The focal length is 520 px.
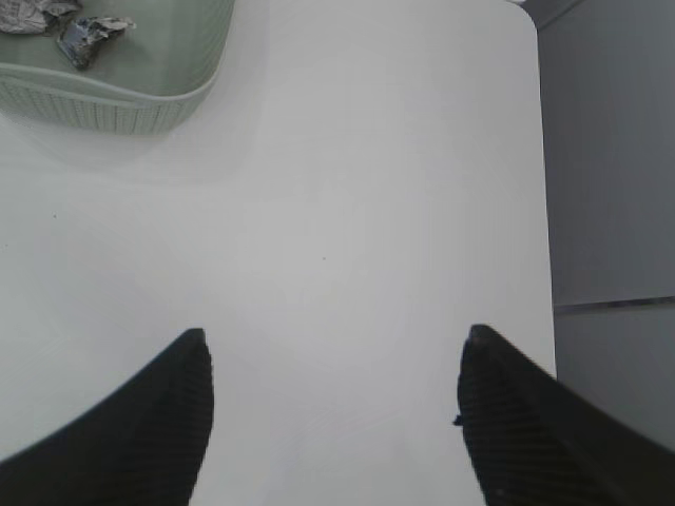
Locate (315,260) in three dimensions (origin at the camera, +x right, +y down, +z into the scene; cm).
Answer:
(-1.8, 2.1, 39.3)

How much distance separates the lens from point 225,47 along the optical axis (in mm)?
288

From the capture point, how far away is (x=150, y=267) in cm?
34.5

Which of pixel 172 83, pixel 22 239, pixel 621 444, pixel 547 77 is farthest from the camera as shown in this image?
pixel 547 77

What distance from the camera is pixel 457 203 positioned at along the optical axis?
0.459 metres

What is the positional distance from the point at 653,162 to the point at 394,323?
0.368m

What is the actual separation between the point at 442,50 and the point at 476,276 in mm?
215

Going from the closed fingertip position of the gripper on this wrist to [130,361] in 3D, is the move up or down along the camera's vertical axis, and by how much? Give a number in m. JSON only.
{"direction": "down", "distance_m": 0.055}

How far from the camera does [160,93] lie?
0.366 meters

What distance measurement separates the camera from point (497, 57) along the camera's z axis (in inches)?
20.35

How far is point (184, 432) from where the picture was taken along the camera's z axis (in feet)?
0.323

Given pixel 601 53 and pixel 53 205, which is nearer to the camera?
pixel 53 205

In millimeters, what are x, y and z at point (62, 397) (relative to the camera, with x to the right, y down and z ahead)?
(-164, 98, 309)

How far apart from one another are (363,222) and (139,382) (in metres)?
0.331

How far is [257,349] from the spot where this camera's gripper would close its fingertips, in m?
0.253

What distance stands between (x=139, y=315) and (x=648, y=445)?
1.034 ft

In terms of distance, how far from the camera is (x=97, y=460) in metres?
0.069

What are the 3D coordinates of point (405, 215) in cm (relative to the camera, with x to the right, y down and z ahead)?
(5.5, -1.5, 43.4)

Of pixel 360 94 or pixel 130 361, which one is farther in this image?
pixel 360 94

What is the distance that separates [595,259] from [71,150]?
0.564 m

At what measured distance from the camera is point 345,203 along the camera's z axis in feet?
1.357

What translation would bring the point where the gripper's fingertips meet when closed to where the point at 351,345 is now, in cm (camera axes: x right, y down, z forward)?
(1.0, 5.9, 26.9)

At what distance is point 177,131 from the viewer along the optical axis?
0.372 metres

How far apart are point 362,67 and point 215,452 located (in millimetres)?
322

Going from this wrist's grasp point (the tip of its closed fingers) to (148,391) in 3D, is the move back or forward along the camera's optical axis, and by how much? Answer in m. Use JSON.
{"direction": "back", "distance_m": 0.033}

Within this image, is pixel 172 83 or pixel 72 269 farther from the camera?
pixel 172 83

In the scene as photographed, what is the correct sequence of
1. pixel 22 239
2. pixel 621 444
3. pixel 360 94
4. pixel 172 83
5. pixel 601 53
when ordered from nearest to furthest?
1. pixel 621 444
2. pixel 22 239
3. pixel 172 83
4. pixel 360 94
5. pixel 601 53
